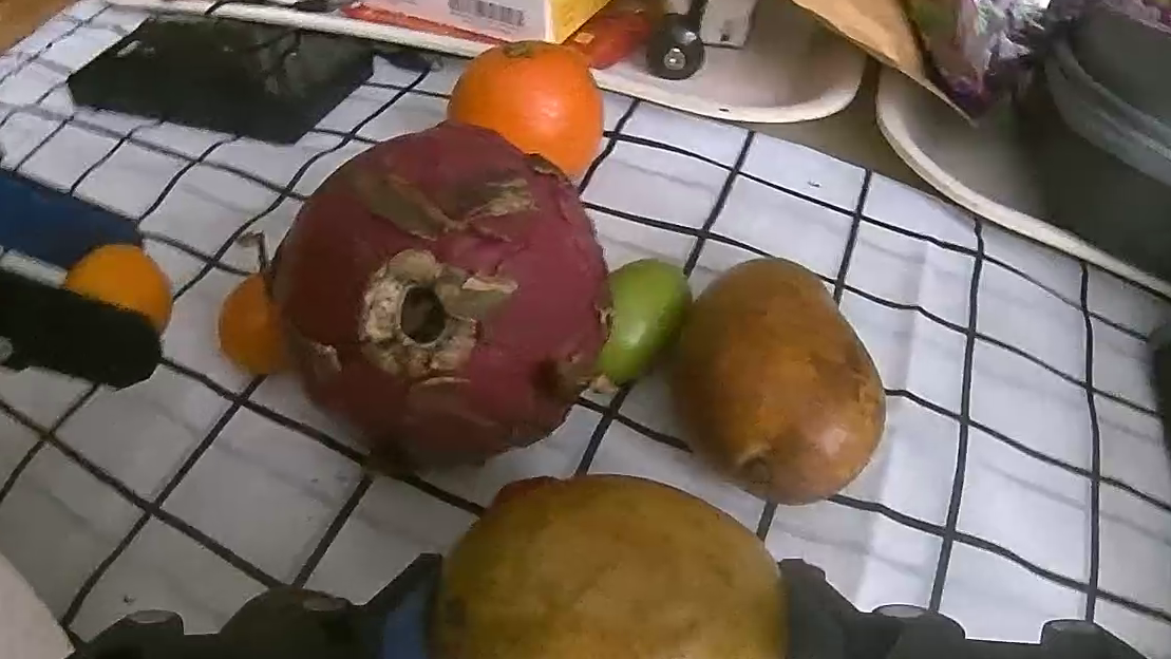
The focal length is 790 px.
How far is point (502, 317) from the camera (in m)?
0.149
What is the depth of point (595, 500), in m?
0.124
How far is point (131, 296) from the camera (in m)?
0.148
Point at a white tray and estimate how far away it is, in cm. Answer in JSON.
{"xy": [795, 69], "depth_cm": 32.2}
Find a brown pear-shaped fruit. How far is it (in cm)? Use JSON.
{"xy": [778, 383], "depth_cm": 17.3}
